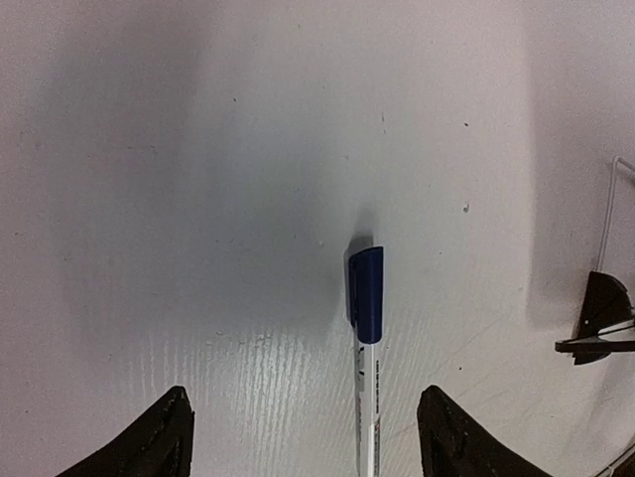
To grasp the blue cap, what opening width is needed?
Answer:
About 0.014 meters.
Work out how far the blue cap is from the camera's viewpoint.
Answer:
About 0.140 meters.
